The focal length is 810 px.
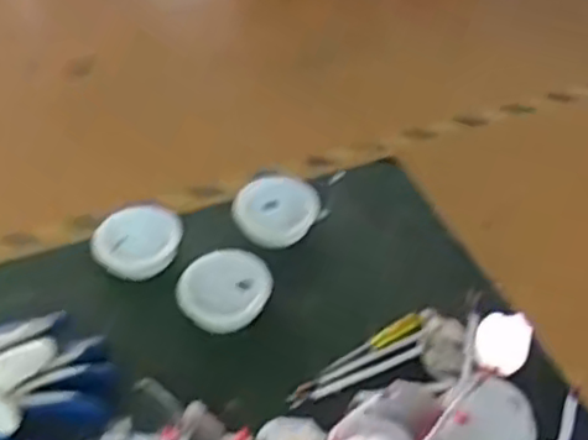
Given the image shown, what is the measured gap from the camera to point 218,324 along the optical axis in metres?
0.654

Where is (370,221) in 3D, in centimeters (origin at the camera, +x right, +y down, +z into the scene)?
(7.2, 0.2, 75.8)

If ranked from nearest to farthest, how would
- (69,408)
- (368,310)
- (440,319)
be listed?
(69,408) → (440,319) → (368,310)

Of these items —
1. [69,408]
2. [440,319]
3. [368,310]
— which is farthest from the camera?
[368,310]

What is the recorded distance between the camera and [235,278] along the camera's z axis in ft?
2.240

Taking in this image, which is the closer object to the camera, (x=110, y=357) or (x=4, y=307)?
(x=110, y=357)

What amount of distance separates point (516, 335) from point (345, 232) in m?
0.183

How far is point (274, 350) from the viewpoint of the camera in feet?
2.605

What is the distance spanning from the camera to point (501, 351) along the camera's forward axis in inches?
25.21

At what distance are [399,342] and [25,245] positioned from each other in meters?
1.385

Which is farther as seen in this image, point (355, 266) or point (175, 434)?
point (355, 266)

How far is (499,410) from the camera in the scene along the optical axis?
23.15 inches

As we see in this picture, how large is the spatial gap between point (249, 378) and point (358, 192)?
0.704 ft

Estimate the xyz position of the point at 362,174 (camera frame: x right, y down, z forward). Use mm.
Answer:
(68, -45, 803)

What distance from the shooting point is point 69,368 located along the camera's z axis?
1.954 ft

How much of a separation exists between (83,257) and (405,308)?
0.949 feet

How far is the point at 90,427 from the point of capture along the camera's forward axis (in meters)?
0.583

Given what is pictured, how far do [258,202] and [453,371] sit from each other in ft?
0.799

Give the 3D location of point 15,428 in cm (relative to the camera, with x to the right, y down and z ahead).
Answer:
(-19.3, 14.4, 55.6)

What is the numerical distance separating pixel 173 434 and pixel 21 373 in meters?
0.125

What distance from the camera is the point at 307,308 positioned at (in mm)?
736

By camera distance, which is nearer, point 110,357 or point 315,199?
point 110,357

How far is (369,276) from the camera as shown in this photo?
0.729 metres
